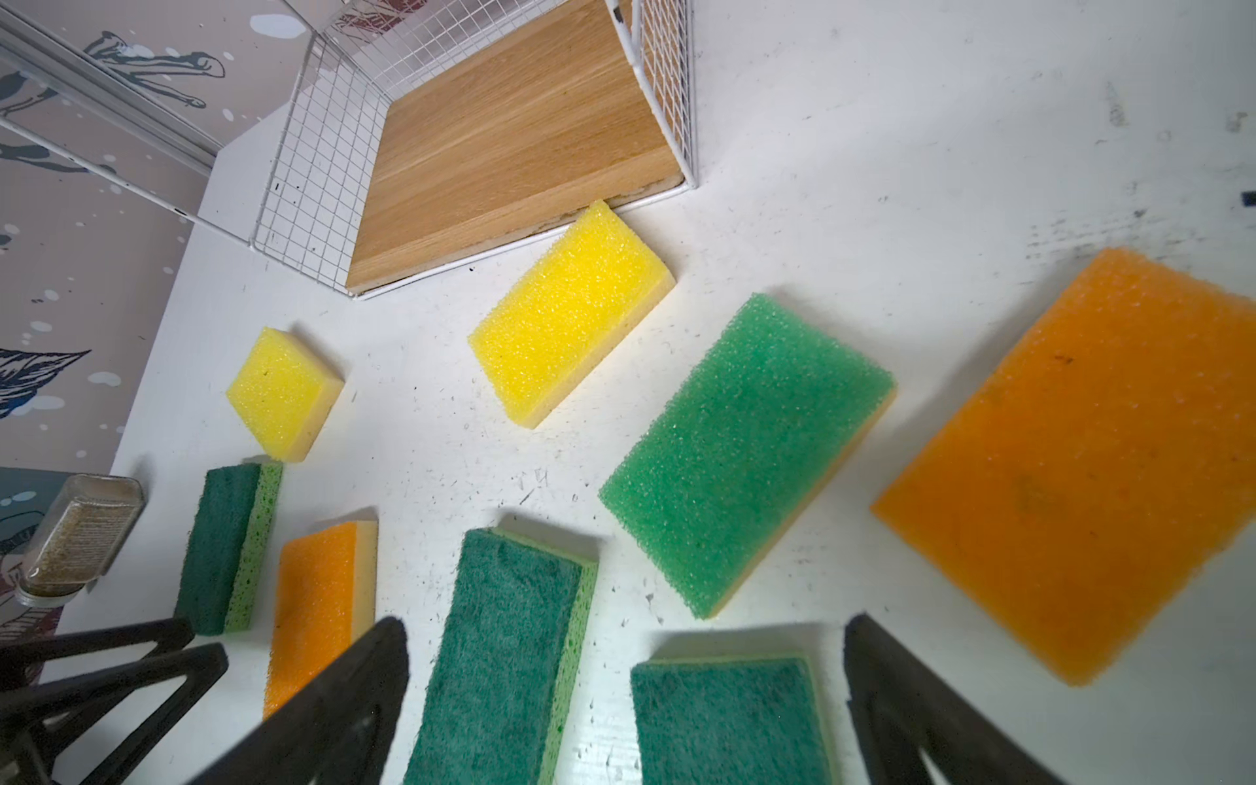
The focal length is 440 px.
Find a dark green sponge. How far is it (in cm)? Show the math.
Pixel: (730, 726)
Opposite edges: (637, 725), (819, 720)
Size in pixels = √((819 - 637)² + (725 - 720)²) = 182 px
True size ≈ 6.7 cm
Depth = focal length × true size / size in pixels = 440 × 6.7 / 182 = 16.2 cm
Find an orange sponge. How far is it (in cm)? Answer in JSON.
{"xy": [1079, 488], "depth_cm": 13.6}
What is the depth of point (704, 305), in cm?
23.2
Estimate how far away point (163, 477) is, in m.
0.45
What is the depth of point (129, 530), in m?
0.45
